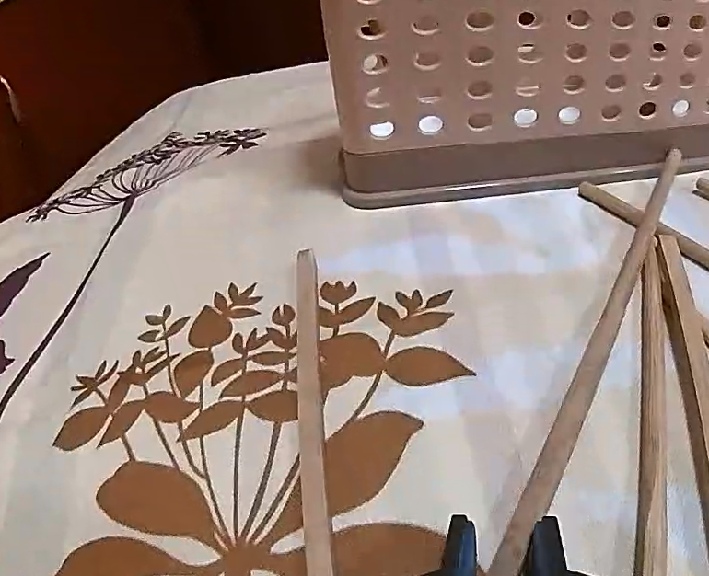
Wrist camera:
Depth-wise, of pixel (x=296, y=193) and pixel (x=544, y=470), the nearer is pixel (x=544, y=470).
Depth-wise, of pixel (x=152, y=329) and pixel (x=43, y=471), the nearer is pixel (x=43, y=471).
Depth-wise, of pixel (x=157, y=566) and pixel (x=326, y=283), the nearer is pixel (x=157, y=566).
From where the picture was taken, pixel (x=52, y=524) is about 14.6 cm away.
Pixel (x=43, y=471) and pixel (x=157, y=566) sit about 6.3 cm from each other.
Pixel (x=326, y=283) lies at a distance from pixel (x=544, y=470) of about 10.3 cm.
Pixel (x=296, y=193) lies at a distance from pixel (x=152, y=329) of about 9.1 cm.
